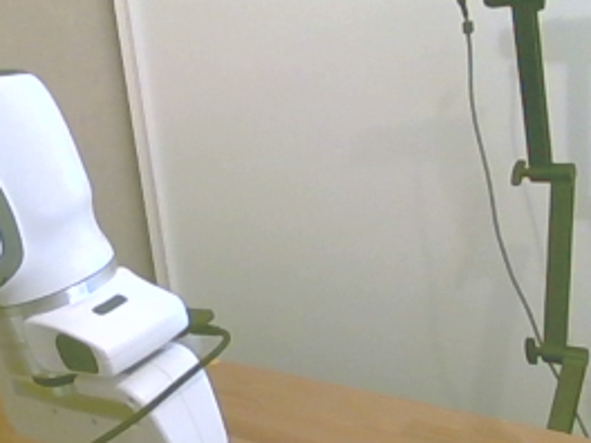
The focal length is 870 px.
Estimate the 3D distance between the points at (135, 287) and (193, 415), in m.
0.084
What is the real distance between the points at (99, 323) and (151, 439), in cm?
7.5
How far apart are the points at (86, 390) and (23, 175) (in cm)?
14.2
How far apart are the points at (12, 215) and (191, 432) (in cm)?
15.6
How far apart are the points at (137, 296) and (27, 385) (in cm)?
13.2
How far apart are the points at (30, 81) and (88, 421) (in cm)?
21.2
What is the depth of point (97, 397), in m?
0.530
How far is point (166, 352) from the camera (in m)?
0.495
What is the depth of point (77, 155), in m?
0.515
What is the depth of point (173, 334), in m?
0.496
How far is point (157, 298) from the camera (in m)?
0.506
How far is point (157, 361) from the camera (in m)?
0.489
